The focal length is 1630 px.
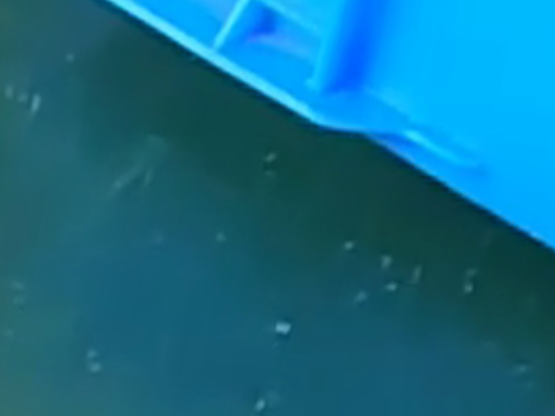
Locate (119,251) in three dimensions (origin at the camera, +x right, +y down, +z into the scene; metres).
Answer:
(-0.034, 0.010, 0.353)

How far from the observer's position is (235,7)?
342mm

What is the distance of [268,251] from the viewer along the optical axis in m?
0.355

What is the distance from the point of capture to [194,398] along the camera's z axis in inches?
13.17

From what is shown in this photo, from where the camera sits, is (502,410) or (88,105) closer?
(502,410)

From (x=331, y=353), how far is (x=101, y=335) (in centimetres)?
4.9

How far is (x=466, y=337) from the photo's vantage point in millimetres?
344

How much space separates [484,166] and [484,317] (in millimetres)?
35

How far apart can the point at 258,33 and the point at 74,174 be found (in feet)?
0.184

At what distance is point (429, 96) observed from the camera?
13.24 inches

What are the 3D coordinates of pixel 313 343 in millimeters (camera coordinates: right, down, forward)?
(7, 28, 341)

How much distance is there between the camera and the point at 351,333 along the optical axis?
13.58 inches

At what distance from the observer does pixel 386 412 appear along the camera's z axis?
32.9cm

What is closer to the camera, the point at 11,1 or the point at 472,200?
the point at 472,200

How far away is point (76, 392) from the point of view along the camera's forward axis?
0.335 m

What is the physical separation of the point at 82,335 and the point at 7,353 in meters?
0.016

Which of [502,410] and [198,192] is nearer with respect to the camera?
[502,410]

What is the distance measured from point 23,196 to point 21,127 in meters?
0.022

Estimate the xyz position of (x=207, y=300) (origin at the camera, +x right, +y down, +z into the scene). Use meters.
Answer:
(-0.015, 0.020, 0.348)

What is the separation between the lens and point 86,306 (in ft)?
1.135

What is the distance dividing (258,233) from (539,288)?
62 millimetres
